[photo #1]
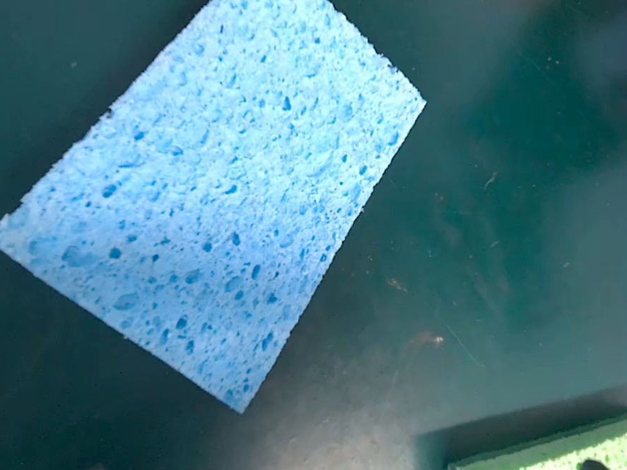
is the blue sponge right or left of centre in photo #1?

left

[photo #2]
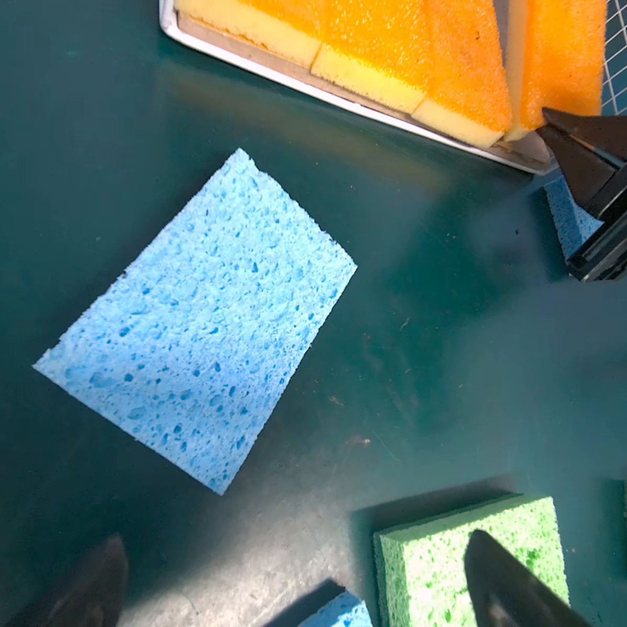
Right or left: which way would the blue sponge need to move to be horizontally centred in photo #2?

right

